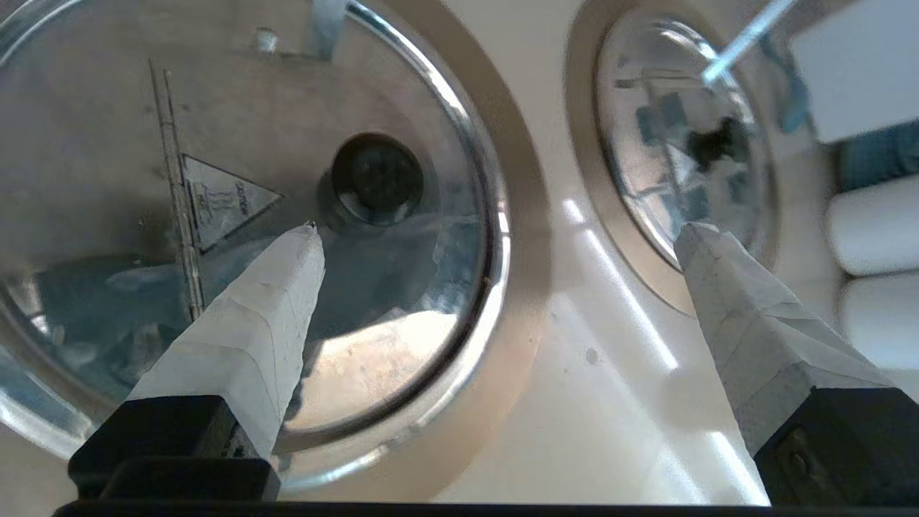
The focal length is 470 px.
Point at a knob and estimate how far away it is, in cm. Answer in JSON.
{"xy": [377, 175], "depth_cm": 24.1}
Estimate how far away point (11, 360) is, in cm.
15.4
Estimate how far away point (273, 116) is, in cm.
21.9
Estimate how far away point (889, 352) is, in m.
0.513
